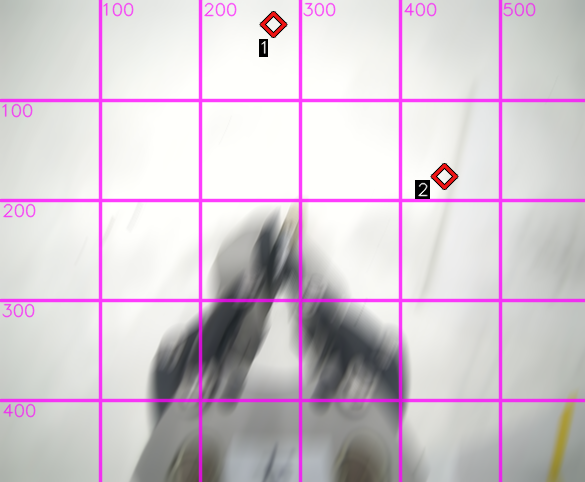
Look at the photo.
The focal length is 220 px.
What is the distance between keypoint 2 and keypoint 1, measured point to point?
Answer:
about 7.3 inches
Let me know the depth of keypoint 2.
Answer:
about 7.1 inches
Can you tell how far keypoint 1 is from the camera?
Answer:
about 6.4 inches
